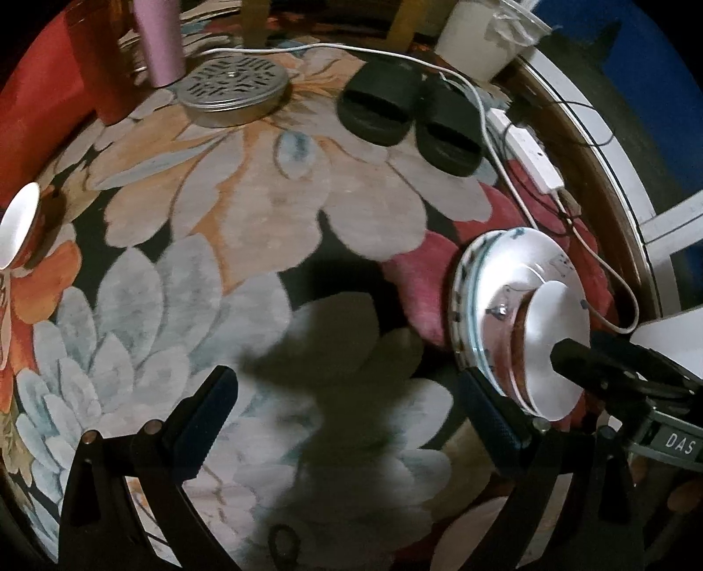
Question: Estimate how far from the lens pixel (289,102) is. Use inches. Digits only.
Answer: 10.7

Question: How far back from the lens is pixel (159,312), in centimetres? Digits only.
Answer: 18.4

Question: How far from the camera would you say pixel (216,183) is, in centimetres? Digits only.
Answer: 22.3

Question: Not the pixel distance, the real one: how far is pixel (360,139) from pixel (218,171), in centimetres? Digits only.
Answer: 16.2

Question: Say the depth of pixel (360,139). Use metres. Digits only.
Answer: 0.278

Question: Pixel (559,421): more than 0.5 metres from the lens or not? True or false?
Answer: false

